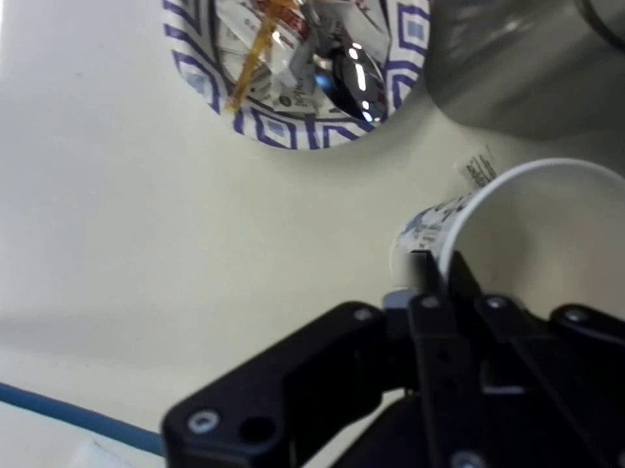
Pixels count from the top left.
range to the spot at [278, 47]: 0.28 m
the spot at [179, 208] depth from viewpoint: 0.32 m
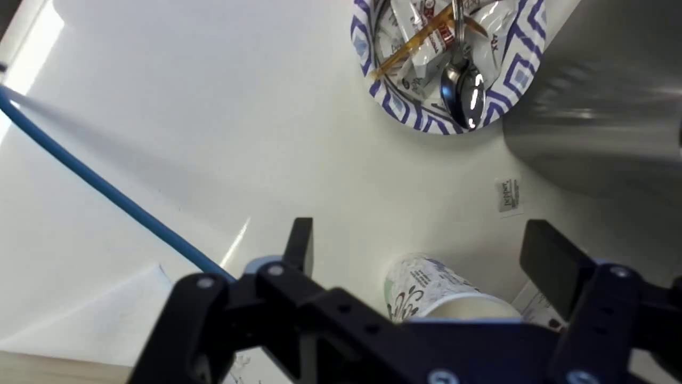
range to the spot at [443, 287]: 0.27 m
the spot at [175, 362] depth from viewpoint: 0.08 m
